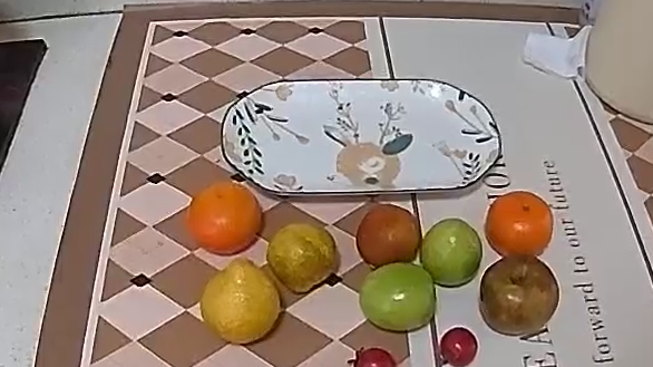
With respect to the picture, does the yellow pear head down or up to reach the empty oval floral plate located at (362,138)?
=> up
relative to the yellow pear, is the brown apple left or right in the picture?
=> right
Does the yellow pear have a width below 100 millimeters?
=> yes
